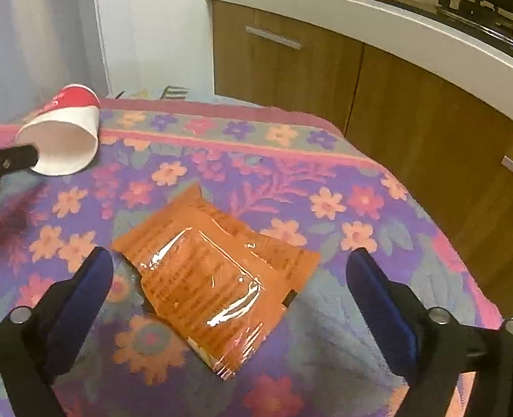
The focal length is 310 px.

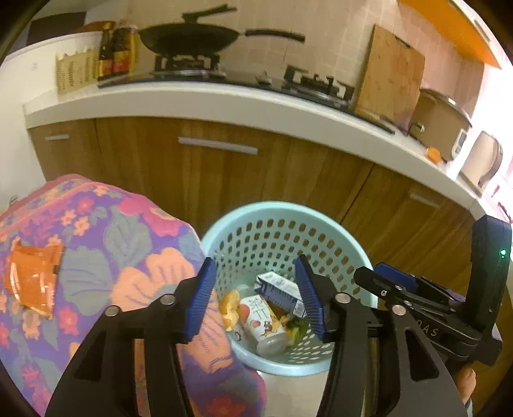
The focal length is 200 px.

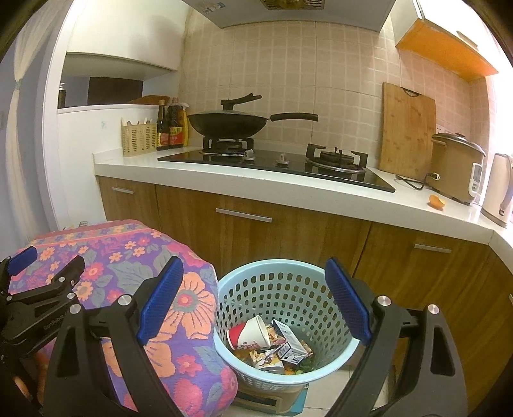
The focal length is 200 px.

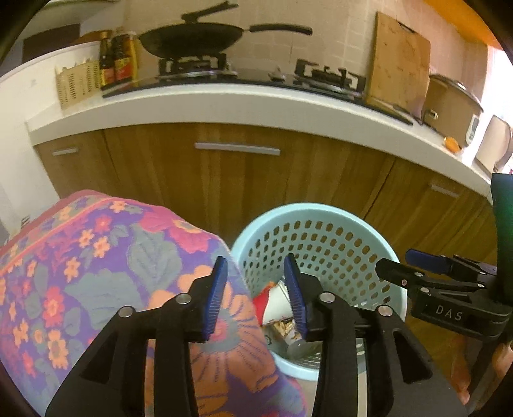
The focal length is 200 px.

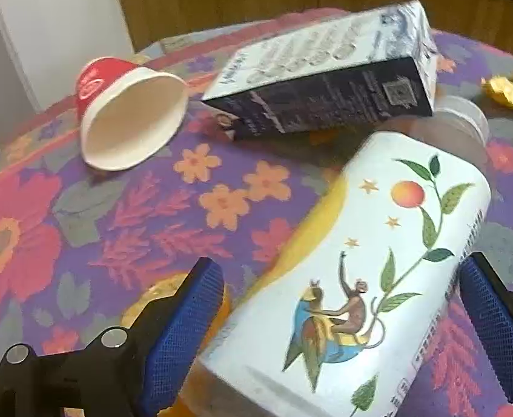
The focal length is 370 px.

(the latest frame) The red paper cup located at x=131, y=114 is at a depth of 23.2 centimetres.
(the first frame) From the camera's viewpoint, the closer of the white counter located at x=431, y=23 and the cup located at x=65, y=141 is the cup.
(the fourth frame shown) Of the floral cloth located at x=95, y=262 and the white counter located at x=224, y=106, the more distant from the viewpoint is the white counter.
